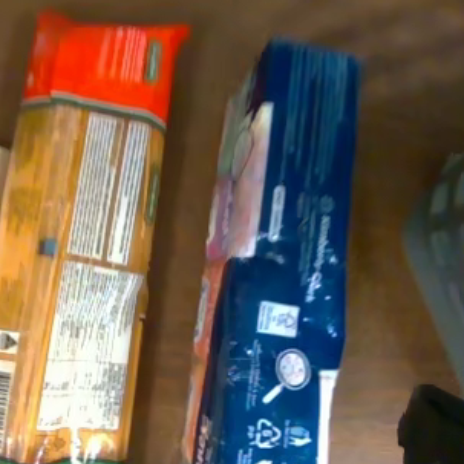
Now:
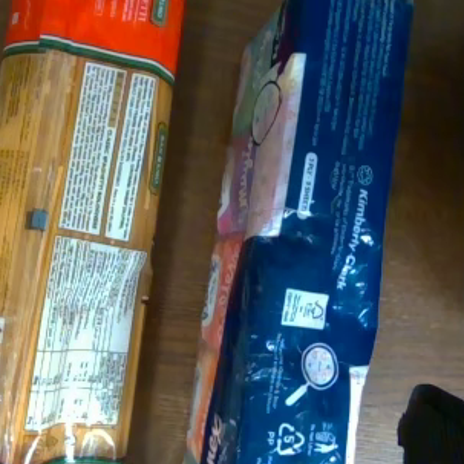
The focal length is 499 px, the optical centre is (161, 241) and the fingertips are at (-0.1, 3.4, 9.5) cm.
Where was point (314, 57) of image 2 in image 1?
[280, 106]
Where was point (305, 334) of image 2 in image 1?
[279, 341]
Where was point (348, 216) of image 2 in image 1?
[313, 239]
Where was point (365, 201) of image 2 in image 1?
[327, 226]
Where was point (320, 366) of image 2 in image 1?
[293, 369]
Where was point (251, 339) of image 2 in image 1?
[231, 345]
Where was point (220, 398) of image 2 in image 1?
[207, 401]
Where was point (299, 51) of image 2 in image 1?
[267, 101]
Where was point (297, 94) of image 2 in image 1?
[266, 137]
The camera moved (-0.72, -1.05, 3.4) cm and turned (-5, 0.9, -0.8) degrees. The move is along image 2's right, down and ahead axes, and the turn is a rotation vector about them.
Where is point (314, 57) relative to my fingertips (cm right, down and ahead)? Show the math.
Same point in image 1: (280, 106)
Lens distortion: small
With the camera's turn undone = (280, 106) rotated by (5, -0.9, 0.8) degrees = (277, 60)
Shift in x = 277 - 314 = -37 px
Pixels from centre = 277 - 161 = 116 px
Depth = (focal length · move right - pixels from centre · move ahead) / shift = (499 · (-0.72) - 116 · 3.4) / (-37) = (-359.28 - 394.4) / (-37) = -753.68 / (-37) = 20.4 cm
Right of the camera = (x - centre x) · depth / focal length = (314 - 161) · 20.4 / 499 = 6.3 cm
Down from the camera = (y - centre y) · depth / focal length = (57 - 241) · 20.4 / 499 = -7.5 cm
Offset = (right, down, depth) - fingertips = (6.3, -7.5, 20.4) - (-0.1, 3.4, 9.5) = (6.4, -10.9, 10.9) cm
Would closing now pinch that exact spot? no
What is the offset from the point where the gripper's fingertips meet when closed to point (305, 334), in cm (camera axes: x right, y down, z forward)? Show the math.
Same point in image 1: (279, 341)
Lens distortion: small
With the camera's turn undone = (279, 341) rotated by (5, -0.9, 0.8) degrees = (268, 298)
Shift in x = 268 - 305 = -37 px
Pixels from centre = 268 - 161 = 107 px
Depth = (focal length · move right - pixels from centre · move ahead) / shift = (499 · (-0.72) - 107 · 3.4) / (-37) = (-359.28 - 363.8) / (-37) = -723.08 / (-37) = 19.5 cm
Right of the camera = (x - centre x) · depth / focal length = (305 - 161) · 19.5 / 499 = 5.6 cm
Down from the camera = (y - centre y) · depth / focal length = (334 - 241) · 19.5 / 499 = 3.6 cm
Offset = (right, down, depth) - fingertips = (5.6, 3.6, 19.5) - (-0.1, 3.4, 9.5) = (5.7, 0.2, 10.0) cm
Would closing now pinch that exact spot? no
